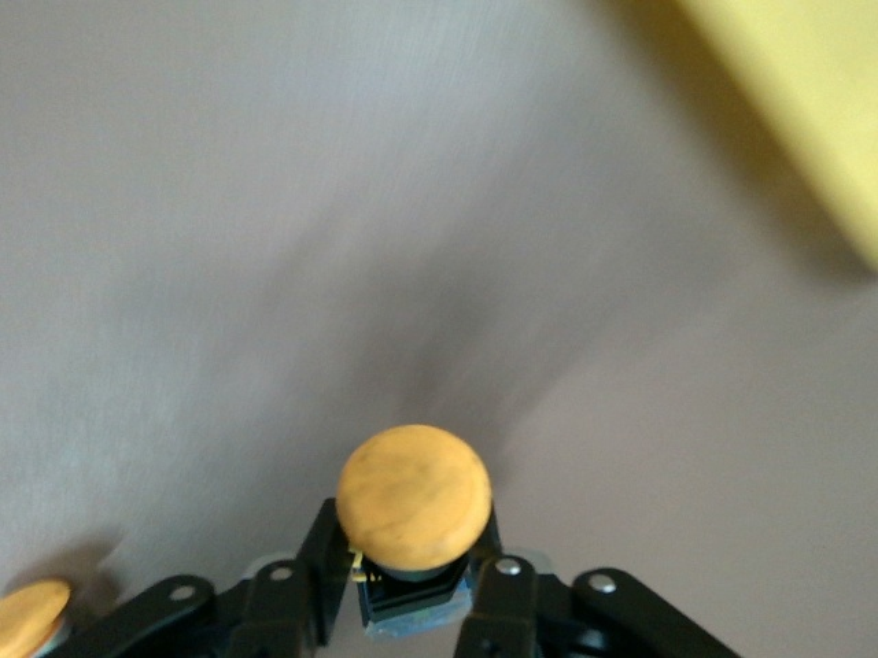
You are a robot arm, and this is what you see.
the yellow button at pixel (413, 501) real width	3.7 cm.
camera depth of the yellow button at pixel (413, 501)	12.0 cm.
